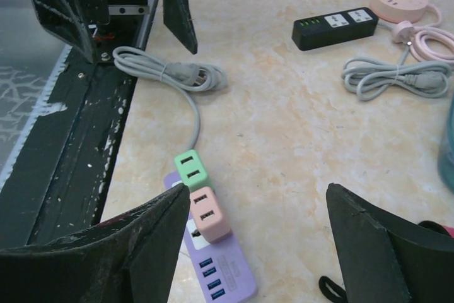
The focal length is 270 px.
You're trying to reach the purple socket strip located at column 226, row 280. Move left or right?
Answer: Left.
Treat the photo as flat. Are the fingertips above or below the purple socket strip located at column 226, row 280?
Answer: Above.
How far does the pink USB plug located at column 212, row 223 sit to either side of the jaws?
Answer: 4.4 cm to the left.
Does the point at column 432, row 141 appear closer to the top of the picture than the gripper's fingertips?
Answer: Yes.
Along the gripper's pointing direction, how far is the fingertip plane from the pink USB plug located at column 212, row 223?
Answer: 2.7 cm.
